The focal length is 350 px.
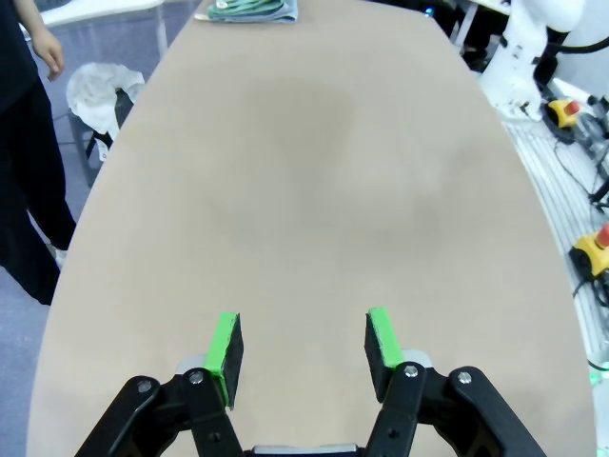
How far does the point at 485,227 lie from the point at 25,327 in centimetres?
154.6

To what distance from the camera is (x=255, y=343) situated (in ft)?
0.936

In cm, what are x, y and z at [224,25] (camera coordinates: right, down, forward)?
(-16.0, -42.3, 59.6)

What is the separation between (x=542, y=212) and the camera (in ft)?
1.352

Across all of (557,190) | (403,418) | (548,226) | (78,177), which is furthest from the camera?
(78,177)

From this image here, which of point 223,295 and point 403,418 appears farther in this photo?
point 223,295

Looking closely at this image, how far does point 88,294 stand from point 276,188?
0.228 meters

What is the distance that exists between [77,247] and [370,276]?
30.7cm

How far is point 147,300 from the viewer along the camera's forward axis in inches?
11.55

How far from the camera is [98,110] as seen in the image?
3.587 feet

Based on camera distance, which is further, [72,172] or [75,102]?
[72,172]

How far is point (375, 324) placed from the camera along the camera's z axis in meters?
0.130

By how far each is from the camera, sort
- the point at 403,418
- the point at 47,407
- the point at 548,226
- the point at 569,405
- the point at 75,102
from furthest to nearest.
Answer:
the point at 75,102
the point at 548,226
the point at 569,405
the point at 47,407
the point at 403,418

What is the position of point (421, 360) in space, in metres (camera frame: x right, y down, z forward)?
(0.040, 0.043, 0.108)

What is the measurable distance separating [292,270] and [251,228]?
0.201 feet

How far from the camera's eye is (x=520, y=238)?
382 mm

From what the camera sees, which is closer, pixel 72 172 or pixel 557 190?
pixel 557 190

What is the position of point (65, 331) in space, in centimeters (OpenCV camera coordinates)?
(-22.6, 9.2, 26.3)

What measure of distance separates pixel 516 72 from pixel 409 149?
537mm

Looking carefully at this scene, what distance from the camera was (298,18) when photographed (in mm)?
638

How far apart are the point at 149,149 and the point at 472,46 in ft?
7.194

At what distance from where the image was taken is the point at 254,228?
0.346 metres

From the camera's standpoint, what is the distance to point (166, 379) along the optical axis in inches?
10.14
